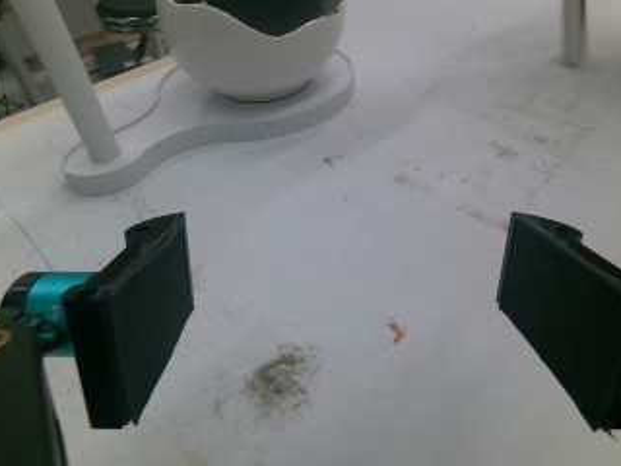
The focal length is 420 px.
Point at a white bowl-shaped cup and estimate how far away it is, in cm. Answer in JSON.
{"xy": [255, 66], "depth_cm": 28.7}
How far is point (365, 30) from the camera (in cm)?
48.5
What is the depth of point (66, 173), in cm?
27.7
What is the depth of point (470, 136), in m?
0.300
